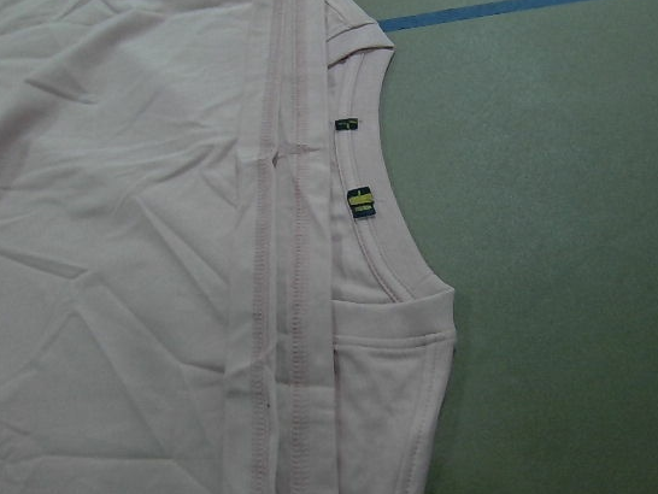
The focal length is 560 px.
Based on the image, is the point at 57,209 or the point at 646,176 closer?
the point at 646,176

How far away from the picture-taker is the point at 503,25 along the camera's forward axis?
31.9 cm

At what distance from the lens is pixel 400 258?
0.869 feet

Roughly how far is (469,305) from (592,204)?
0.078 meters

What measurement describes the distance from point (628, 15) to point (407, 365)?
23.4 cm

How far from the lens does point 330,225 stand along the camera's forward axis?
279 mm

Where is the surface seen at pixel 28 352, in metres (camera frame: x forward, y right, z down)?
(0.274, -0.146, 0.051)

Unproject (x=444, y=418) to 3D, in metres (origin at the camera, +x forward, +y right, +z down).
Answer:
(0.230, 0.048, 0.071)

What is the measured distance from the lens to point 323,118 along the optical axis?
308 millimetres

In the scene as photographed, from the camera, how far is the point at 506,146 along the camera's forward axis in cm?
28.4

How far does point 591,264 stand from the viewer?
25.0 cm

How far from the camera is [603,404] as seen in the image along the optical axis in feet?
0.732

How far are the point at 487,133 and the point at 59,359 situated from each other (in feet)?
0.791

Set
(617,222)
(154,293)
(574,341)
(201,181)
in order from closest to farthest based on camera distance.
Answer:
(574,341), (617,222), (154,293), (201,181)

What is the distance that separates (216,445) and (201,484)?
17 millimetres

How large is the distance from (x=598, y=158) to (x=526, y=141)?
3.5 centimetres

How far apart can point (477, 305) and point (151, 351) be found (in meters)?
0.153

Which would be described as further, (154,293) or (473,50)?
(473,50)

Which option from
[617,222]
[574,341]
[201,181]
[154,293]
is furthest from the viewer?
[201,181]

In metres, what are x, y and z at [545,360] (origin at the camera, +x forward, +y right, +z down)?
(0.234, 0.092, 0.048)

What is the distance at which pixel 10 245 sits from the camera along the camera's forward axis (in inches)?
11.94

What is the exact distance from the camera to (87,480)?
243mm
